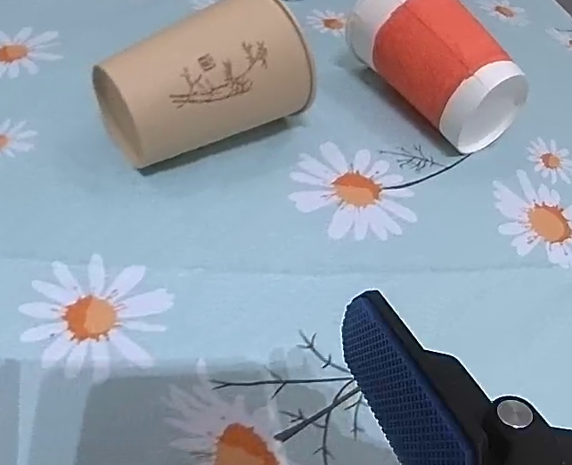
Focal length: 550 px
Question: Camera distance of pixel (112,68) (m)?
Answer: 0.210

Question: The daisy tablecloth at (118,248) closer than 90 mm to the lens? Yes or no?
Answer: no

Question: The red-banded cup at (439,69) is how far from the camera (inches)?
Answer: 10.2

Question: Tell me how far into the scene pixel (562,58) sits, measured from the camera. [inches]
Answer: 15.2

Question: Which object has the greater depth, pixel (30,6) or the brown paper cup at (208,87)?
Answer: pixel (30,6)

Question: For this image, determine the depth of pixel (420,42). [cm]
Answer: 26.4

